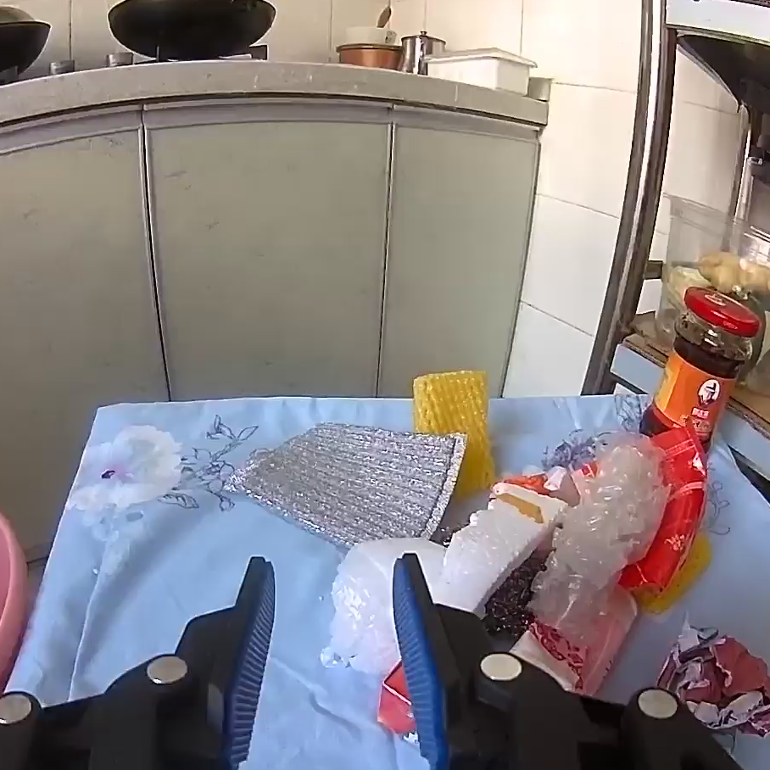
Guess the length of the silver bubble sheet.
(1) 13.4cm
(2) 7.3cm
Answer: 1
